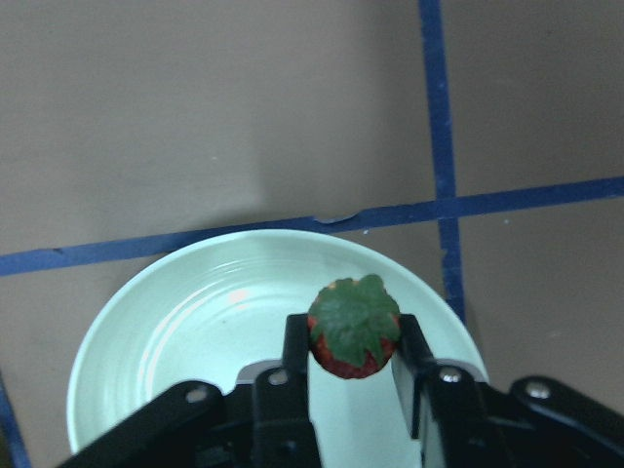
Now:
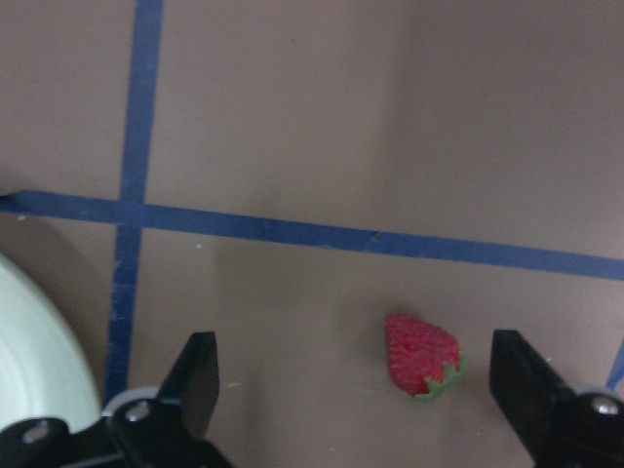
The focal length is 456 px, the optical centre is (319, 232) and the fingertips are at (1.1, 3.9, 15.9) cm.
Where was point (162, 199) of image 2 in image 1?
[470, 190]
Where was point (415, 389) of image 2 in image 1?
out of view
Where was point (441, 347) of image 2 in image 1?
out of view
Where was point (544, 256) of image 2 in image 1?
out of view
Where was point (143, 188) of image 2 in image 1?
[454, 185]
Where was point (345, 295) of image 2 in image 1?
out of view
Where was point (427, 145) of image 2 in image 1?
out of view
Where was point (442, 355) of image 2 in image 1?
out of view
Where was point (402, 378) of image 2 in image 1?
out of view
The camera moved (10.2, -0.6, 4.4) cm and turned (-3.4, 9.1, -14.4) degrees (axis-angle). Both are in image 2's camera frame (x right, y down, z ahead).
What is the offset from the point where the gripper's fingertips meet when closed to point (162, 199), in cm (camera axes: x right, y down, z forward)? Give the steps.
Match in image 1: (470, 190)
Lens distortion: small
With the camera's turn undone = (470, 190) rotated by (3.4, -9.1, 14.4) degrees = (403, 194)
Parallax in x = 403 − 162 = 241 px
Pixels from centre = 403 − 319 = 84 px
Depth = (focal length × move right − pixels from centre × move ahead) / parallax = (456 × 10.2 − 84 × 4.4) / 241 = (4651.2 − 369.6) / 241 = 4281.6 / 241 = 17.8 cm
Right of the camera = (x − centre x) × depth / focal length = (162 − 319) × 17.8 / 456 = -6.1 cm
Down from the camera = (y − centre y) × depth / focal length = (199 − 232) × 17.8 / 456 = -1.3 cm
Offset = (right, down, depth) − fingertips = (-6.1, -1.3, 17.8) − (1.1, 3.9, 15.9) = (-7.2, -5.2, 1.9) cm
Is that point where the fingertips would close? no
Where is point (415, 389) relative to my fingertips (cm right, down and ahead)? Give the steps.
Match in image 1: out of view, so can't triangulate
Estimated depth ≈ 18.6 cm
Right of the camera = (x − centre x) × depth / focal length = (415 − 319) × 18.6 / 456 = 3.9 cm
Down from the camera = (y − centre y) × depth / focal length = (389 − 232) × 18.6 / 456 = 6.4 cm
Offset = (right, down, depth) − fingertips = (3.9, 6.4, 18.6) − (1.1, 3.9, 15.9) = (2.8, 2.5, 2.7) cm
Is that point where the fingertips would close? no
